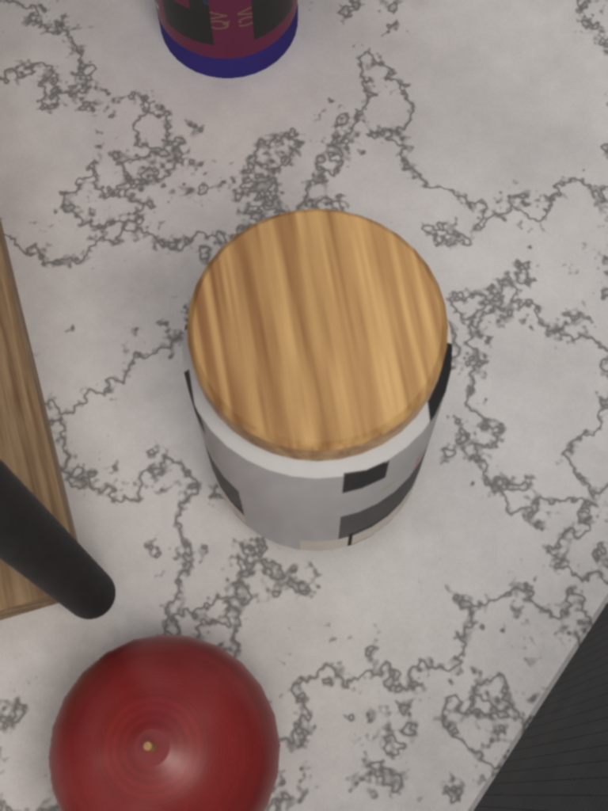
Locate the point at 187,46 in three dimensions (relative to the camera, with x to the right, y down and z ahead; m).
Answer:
(-0.051, -0.158, 0.509)

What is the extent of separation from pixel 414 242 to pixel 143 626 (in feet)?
0.643

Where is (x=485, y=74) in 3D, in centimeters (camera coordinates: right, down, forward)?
(8.2, -14.9, 52.4)

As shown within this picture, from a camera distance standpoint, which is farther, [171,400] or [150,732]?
[171,400]

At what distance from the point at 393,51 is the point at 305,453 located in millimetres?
265

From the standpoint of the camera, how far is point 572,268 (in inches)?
19.40

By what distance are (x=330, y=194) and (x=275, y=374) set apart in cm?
19.0

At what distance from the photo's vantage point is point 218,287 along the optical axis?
13.53 inches

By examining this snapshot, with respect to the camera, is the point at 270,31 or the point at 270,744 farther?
the point at 270,31

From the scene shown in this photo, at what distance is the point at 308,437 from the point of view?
32.9 centimetres

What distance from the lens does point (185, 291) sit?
0.491 metres

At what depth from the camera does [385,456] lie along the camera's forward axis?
347mm

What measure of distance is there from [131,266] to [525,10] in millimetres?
218

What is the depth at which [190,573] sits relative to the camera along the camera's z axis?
453 mm

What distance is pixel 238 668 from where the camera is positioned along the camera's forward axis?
39.2cm

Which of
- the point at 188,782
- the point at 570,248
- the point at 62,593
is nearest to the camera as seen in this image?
the point at 188,782

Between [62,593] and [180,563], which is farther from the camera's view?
[180,563]

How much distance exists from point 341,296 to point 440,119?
0.670ft

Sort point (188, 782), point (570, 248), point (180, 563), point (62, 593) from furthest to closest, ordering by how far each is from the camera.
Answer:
point (570, 248) → point (180, 563) → point (62, 593) → point (188, 782)

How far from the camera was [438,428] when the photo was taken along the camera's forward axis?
18.53 inches

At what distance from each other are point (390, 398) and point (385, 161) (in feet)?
0.678

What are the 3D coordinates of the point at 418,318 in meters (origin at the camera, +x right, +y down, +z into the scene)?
(0.034, -0.025, 0.340)

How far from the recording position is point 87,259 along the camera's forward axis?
1.626ft
